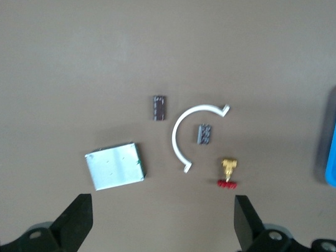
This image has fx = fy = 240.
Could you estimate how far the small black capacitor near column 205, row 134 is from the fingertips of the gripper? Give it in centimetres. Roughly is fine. 45 cm
